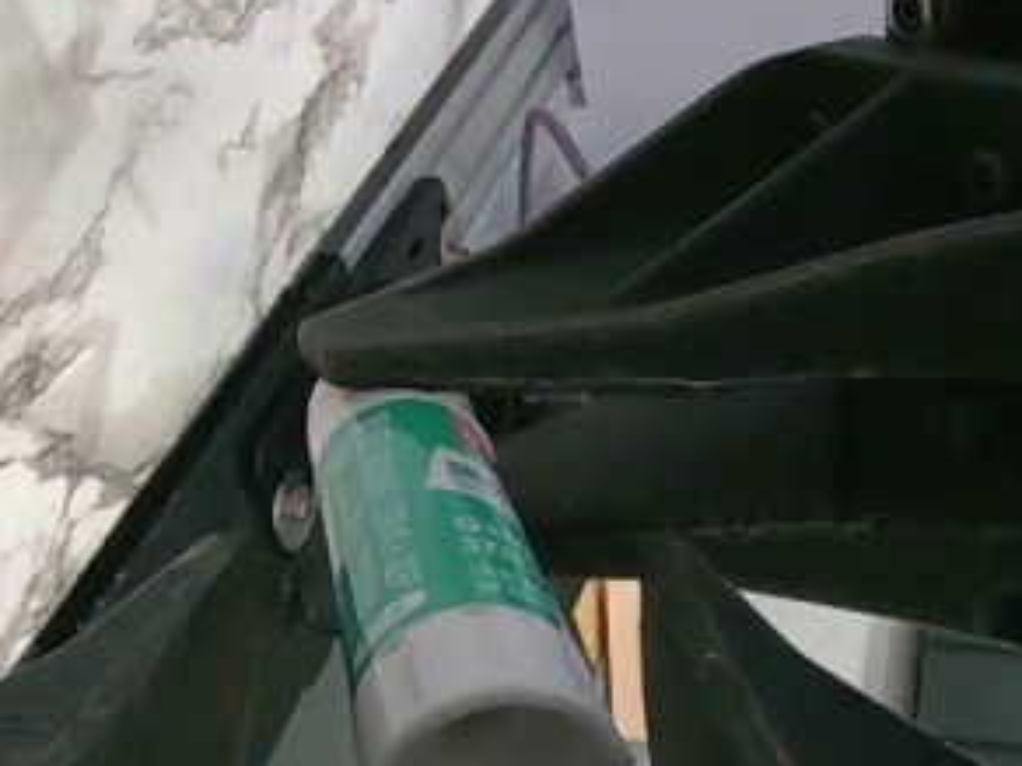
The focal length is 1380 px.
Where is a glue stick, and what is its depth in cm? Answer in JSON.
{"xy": [491, 760], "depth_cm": 10.1}
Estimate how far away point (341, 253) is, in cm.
55.5
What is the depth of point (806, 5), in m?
0.736
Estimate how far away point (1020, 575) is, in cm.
14.4
